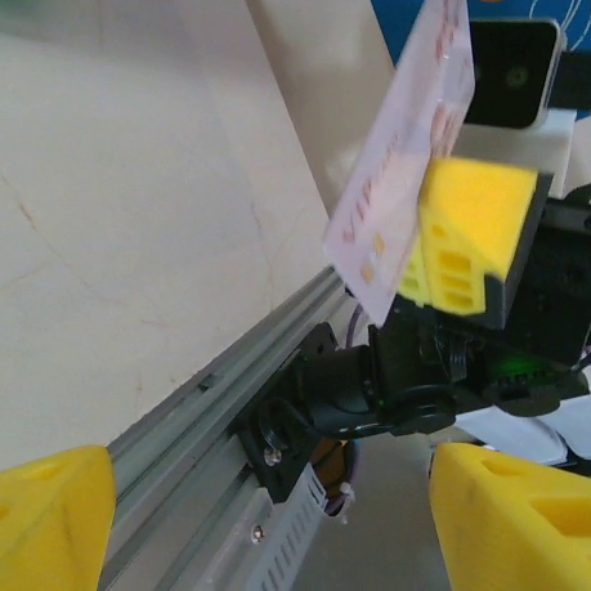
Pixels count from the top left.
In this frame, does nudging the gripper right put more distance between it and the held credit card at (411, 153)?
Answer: No.
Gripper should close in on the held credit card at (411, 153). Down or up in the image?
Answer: Up.
